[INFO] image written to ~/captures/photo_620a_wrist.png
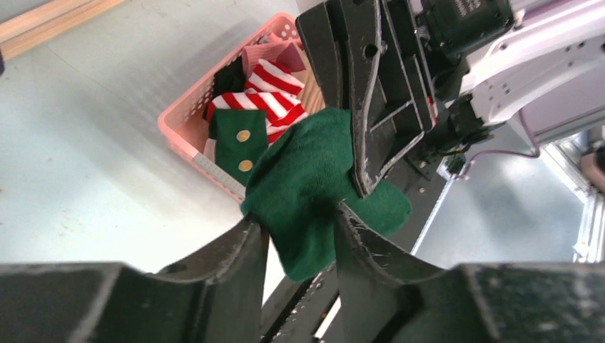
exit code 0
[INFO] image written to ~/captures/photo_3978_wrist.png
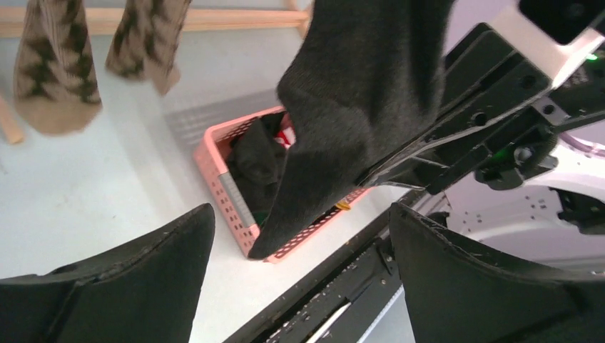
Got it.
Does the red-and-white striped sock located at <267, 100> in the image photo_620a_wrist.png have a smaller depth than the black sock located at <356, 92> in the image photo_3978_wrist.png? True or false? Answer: false
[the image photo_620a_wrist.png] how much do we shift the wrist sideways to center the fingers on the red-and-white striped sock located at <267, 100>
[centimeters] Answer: 4.8 centimeters left
